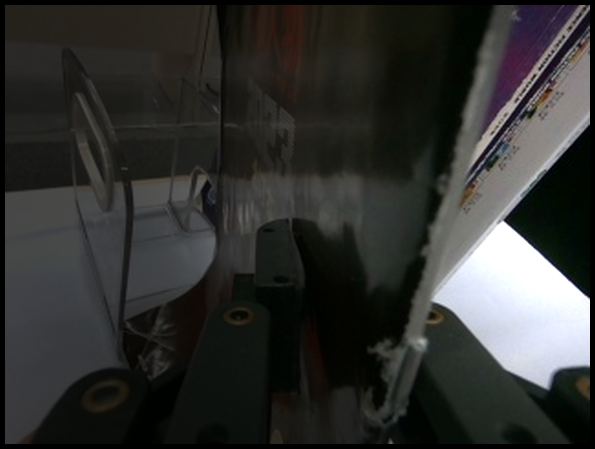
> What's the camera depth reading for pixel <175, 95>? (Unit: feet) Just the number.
0.9
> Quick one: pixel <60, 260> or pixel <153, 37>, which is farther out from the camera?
pixel <153, 37>
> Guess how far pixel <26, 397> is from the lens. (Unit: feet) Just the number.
0.7
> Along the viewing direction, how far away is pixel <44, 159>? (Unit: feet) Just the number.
4.3
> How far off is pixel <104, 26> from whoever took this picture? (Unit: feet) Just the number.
4.2
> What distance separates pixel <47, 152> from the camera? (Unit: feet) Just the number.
4.4
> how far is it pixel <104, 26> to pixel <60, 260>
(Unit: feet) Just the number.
4.2
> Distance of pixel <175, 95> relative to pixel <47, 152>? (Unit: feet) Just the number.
4.4
